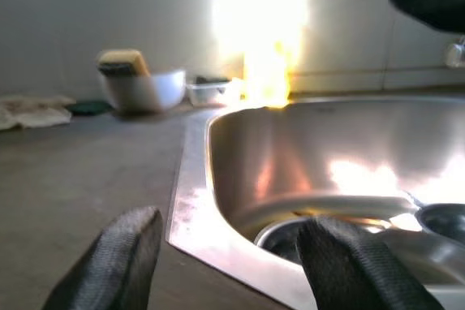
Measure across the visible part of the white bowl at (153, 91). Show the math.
Real size ~ 12.5 cm
Opposite edges: (105, 94), (184, 90)
Size in pixels = sqrt((184 - 105)**2 + (94 - 90)**2) = 79 px
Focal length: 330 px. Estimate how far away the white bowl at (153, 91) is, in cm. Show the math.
Depth = focal length * real size / size in pixels = 330 * 12.5 / 79 = 52.2 cm
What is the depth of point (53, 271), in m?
0.163
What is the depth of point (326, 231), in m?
0.086
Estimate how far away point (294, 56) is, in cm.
59.0
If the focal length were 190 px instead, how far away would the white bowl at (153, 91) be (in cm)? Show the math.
Depth = focal length * real size / size in pixels = 190 * 12.5 / 79 = 30.1 cm
